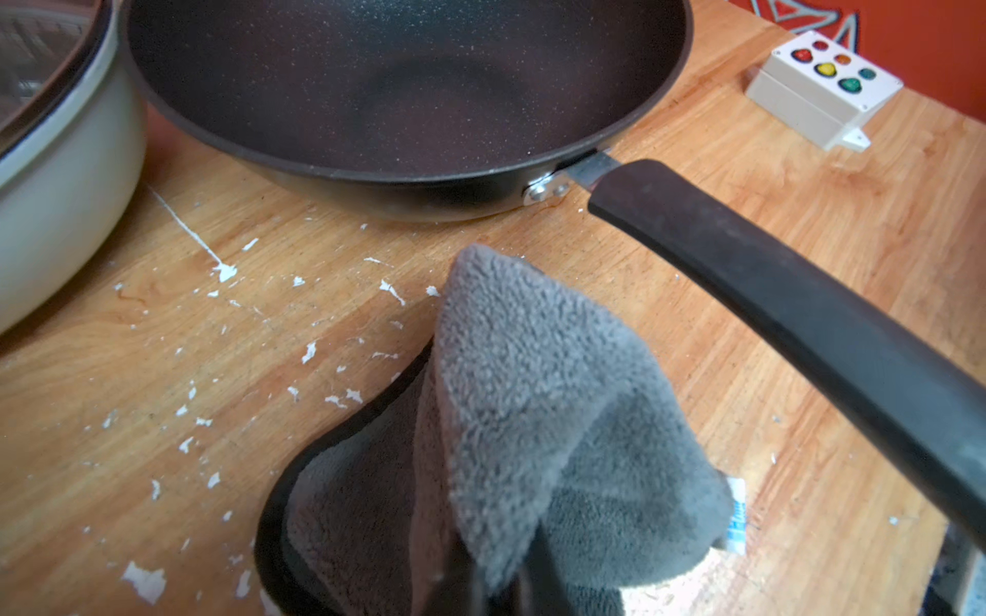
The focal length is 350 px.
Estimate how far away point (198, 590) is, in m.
0.139
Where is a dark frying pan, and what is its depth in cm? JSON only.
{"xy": [419, 110], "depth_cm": 27.4}
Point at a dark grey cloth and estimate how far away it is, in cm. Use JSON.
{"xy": [494, 467], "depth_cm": 6.8}
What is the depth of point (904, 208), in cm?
25.5
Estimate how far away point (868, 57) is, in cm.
39.2
